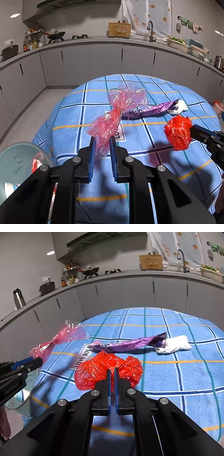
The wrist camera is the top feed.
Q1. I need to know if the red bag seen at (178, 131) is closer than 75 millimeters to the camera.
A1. no

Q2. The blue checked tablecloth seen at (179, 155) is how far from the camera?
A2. Maybe 7.5 inches.

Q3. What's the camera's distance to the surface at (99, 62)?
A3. Depth: 52.0 inches.

